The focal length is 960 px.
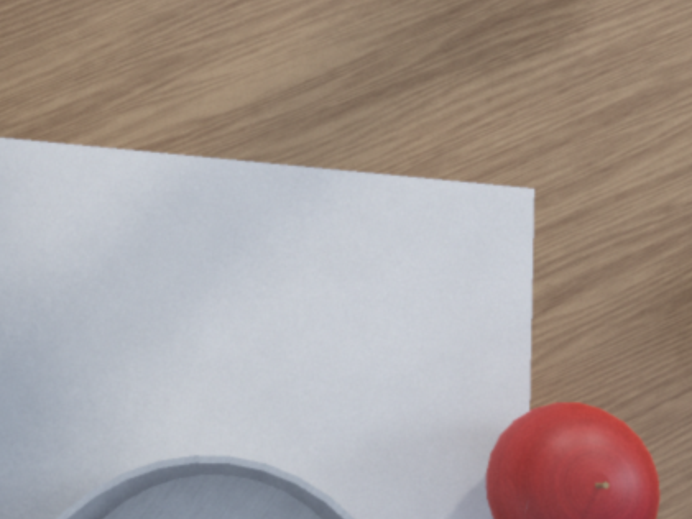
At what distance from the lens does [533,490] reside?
43.7 cm

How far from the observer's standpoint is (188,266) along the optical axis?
512 mm

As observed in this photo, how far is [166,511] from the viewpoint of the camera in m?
0.48

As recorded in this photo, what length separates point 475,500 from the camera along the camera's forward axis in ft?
1.64

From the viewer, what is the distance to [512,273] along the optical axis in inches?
20.87

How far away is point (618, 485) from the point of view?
1.427ft

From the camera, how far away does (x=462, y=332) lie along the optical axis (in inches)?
20.45

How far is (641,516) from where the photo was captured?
43.9 centimetres

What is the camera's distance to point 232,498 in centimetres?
48.2
